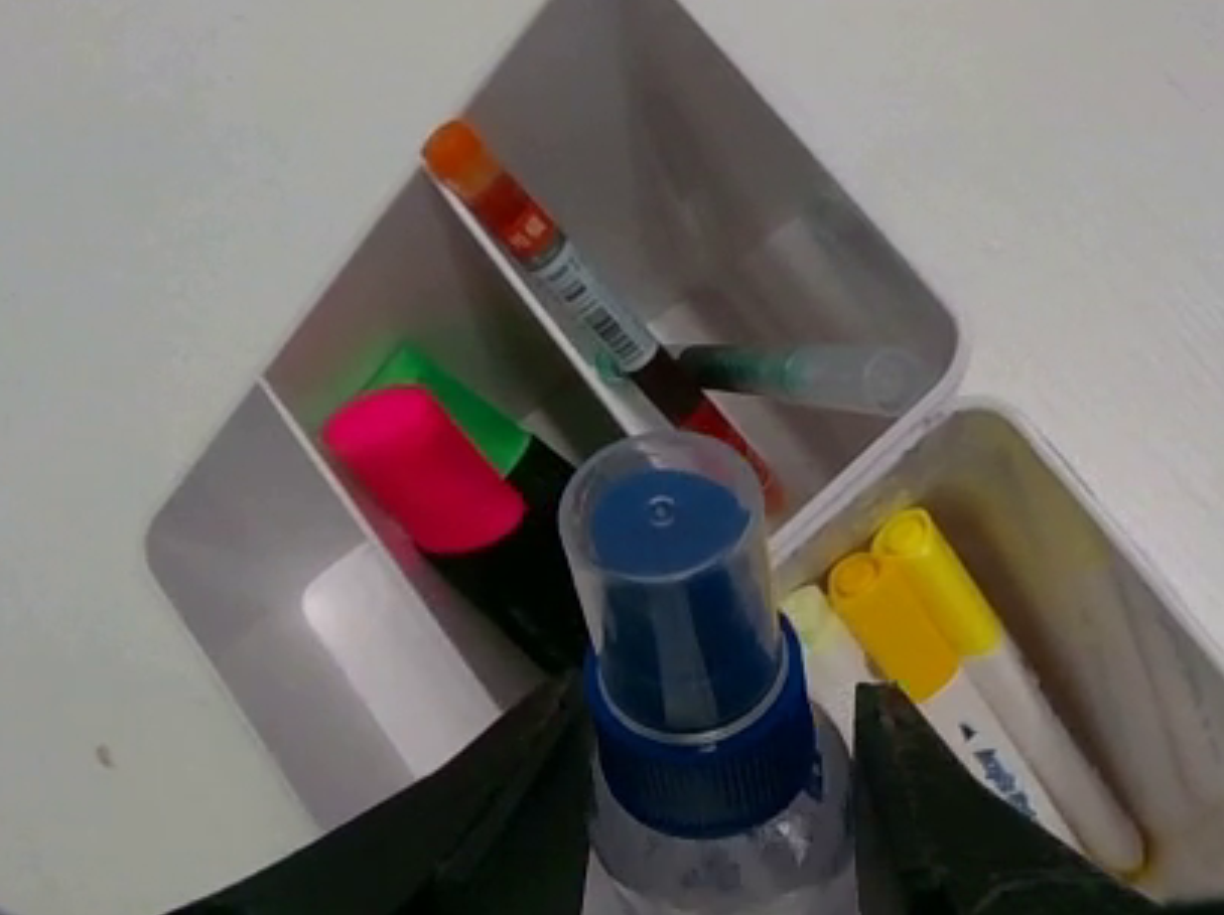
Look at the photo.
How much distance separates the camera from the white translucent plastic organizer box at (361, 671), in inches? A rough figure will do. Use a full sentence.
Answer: Along the camera's viewing axis, the white translucent plastic organizer box at (361, 671) is 12 in out.
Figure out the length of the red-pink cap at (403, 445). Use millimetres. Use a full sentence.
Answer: The longest visible dimension of the red-pink cap at (403, 445) is 38 mm.
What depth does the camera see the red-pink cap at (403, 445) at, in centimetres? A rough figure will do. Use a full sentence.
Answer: The red-pink cap at (403, 445) is at a depth of 22 cm.
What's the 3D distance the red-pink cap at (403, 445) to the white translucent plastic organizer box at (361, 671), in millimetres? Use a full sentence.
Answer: The distance of the red-pink cap at (403, 445) from the white translucent plastic organizer box at (361, 671) is about 107 mm.
